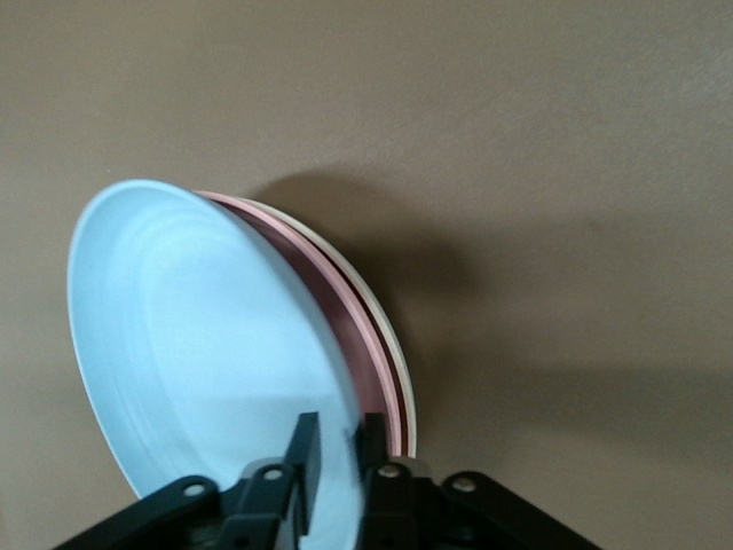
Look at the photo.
Q1. I want to know the distance between the gripper fingertips and the blue plate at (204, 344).
A1. 9.4 centimetres.

